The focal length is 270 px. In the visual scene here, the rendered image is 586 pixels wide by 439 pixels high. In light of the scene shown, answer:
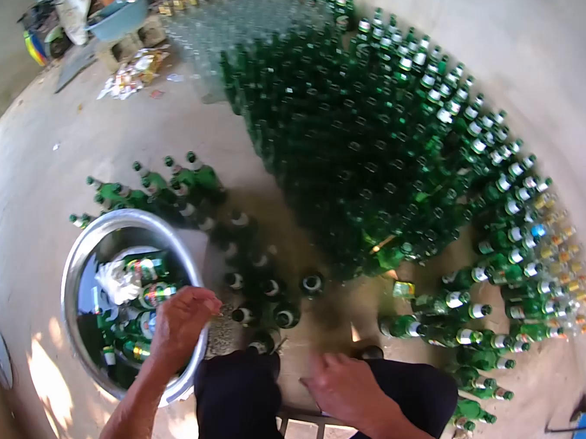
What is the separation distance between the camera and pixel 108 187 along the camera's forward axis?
735 mm

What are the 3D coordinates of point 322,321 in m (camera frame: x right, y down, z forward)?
(0.087, 0.309, 0.763)

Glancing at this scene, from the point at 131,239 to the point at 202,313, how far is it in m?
0.448

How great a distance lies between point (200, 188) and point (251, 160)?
27.6cm

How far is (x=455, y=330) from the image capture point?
1.857 ft

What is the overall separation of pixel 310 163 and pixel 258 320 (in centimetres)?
47.4

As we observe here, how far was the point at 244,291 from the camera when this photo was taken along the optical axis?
711 mm

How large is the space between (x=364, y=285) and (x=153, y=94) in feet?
4.098

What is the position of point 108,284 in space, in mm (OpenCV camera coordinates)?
(-457, 159, 531)

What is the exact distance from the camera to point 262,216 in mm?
854

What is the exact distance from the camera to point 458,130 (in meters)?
0.761

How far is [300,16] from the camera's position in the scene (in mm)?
928

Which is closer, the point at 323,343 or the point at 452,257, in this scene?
the point at 323,343

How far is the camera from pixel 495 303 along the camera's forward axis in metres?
0.734

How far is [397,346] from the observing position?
0.713 meters

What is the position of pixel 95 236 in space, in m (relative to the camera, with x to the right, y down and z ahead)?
(-0.522, 0.044, 0.563)

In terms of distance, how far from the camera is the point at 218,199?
83.4 cm

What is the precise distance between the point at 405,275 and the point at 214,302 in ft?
2.130

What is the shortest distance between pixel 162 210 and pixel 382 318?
721mm
